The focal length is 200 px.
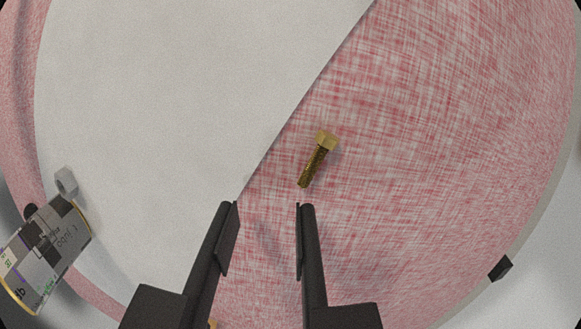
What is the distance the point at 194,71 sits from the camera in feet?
0.25

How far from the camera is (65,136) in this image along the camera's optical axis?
0.09 m

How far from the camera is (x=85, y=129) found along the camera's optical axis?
8.8 centimetres

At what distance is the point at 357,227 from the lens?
0.378 feet

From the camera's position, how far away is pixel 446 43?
2.65 inches

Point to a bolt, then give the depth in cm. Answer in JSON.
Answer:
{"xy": [317, 156], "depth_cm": 8.8}

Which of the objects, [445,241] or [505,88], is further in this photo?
[445,241]

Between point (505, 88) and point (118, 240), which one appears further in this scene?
point (118, 240)

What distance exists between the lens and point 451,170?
0.10 meters

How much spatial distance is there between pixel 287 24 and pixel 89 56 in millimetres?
121

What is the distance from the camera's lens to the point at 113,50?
0.07m

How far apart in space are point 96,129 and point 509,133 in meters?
0.28

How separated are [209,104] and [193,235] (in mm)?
87

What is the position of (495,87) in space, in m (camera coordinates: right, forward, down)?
(0.124, 0.072, -0.047)

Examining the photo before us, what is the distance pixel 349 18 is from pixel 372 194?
0.09 meters

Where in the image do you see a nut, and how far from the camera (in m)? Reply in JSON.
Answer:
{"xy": [67, 183], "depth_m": 0.097}

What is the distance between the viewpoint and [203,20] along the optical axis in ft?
0.22

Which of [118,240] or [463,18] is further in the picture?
[118,240]

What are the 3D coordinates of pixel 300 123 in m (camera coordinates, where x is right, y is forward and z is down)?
(0.004, 0.089, -0.018)
